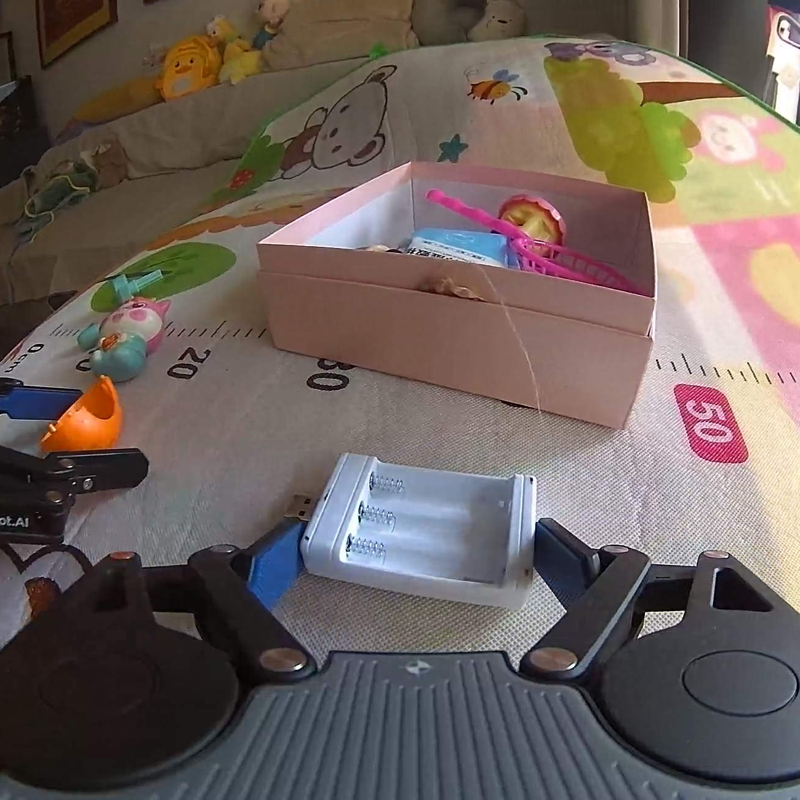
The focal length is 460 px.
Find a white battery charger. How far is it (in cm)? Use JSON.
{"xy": [424, 532], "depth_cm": 13.8}
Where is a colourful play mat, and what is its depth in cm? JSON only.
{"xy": [749, 295], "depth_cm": 27.9}
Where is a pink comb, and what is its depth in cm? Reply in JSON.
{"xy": [546, 245], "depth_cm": 27.6}
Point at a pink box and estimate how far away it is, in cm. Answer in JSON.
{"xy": [461, 320], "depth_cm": 20.0}
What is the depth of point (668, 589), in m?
0.081
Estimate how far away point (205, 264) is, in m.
0.384
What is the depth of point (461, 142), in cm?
51.6
